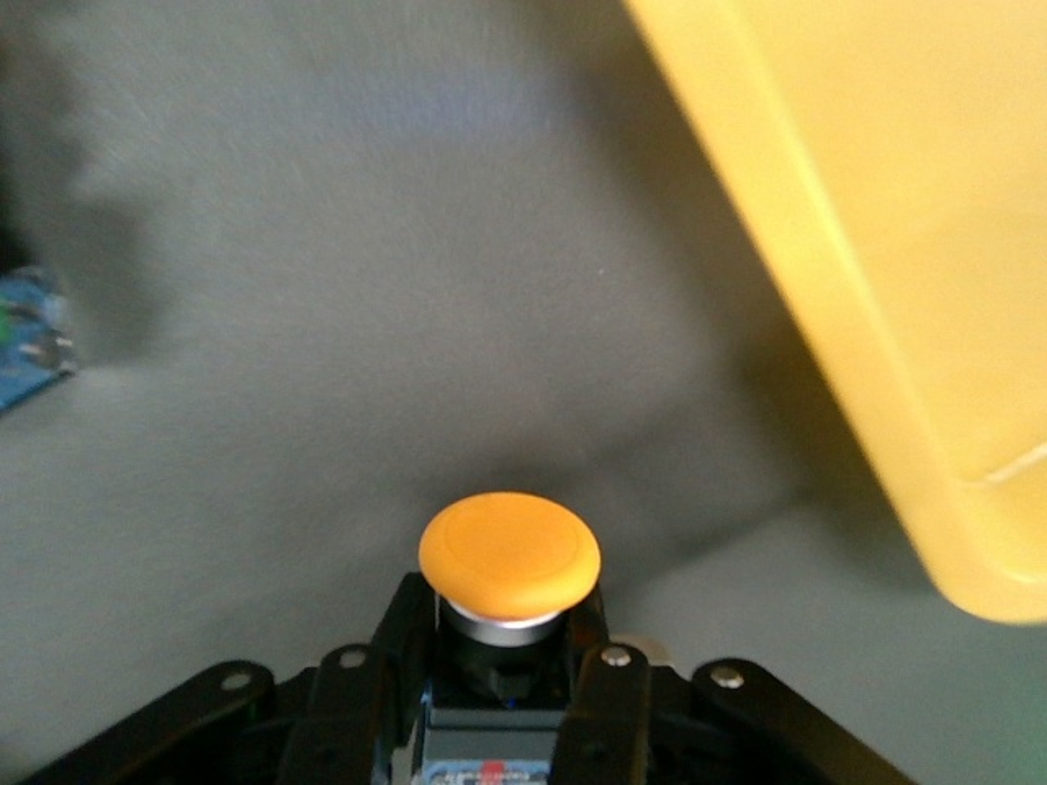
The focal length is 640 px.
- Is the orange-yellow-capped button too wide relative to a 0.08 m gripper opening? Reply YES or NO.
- NO
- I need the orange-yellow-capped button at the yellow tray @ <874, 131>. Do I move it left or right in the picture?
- right
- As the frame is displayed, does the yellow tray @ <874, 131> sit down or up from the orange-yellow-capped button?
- up
